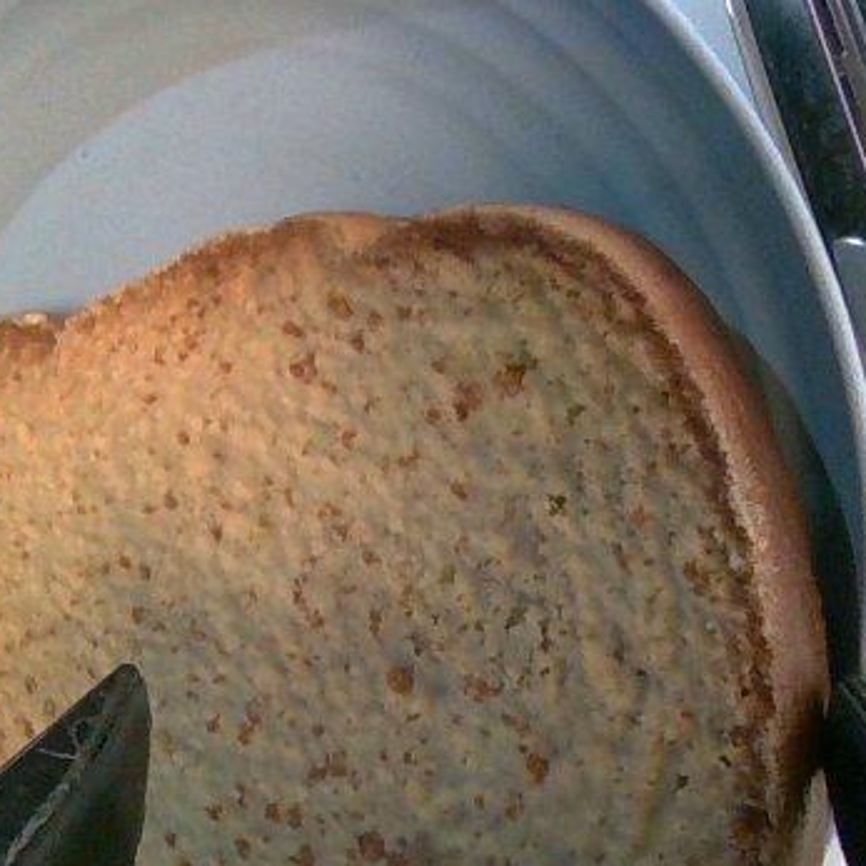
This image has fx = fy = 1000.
1. What's the lateral misalignment of the plate located at (230, 98) relative to the jaws?
Left by 1.4 inches.
2. How far in the gripper's pointing direction does the plate located at (230, 98) lie beyond the fingertips?
3.5 inches.
3. How far are the pincers' tips from the bread located at (378, 622)?
1.1 inches.
4. wrist cam: the plate located at (230, 98) above or below the jaws' center line, how far
Up by 1.8 inches.
